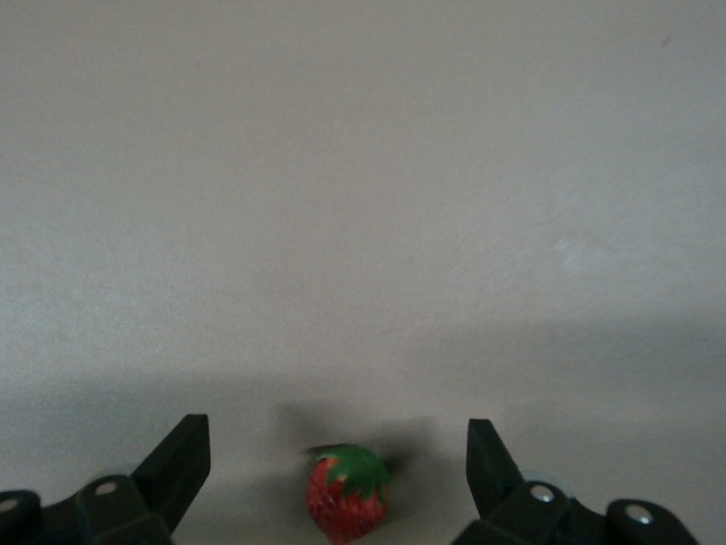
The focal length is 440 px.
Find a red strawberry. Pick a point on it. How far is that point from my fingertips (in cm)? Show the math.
Where the fingertips would meet: at (339, 443), depth ≈ 16.4 cm
Red strawberry: at (346, 499), depth ≈ 15.4 cm
Ahead = object depth - fingertip depth = 15.4 - 16.4 = -1.0 cm
Right of the fingertips ≈ 0.3 cm
Down from the fingertips ≈ 1.6 cm
Total distance = √(ahead² + right² + down²) = √((-1.0)² + 0.3² + 1.6²) = 1.9 cm
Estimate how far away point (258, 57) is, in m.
0.20
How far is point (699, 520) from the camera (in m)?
0.18
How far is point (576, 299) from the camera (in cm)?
18.7
